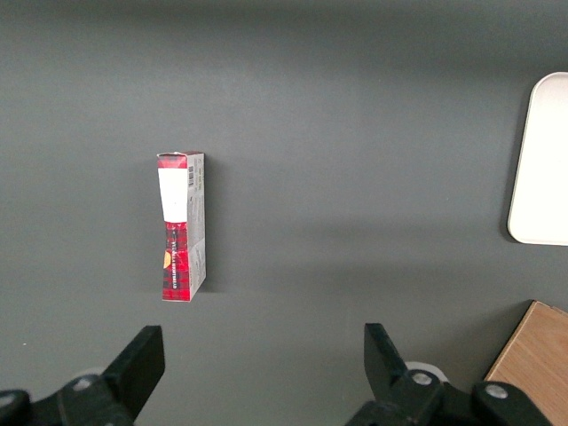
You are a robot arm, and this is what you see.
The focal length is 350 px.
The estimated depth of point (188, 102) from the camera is 51 centimeters.
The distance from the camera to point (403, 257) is 56 centimeters.
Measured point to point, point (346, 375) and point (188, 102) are 53 centimeters apart.
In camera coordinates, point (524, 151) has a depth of 52 centimeters.
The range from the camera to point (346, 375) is 61 centimeters.
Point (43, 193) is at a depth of 54 centimeters.
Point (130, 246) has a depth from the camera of 56 centimeters.
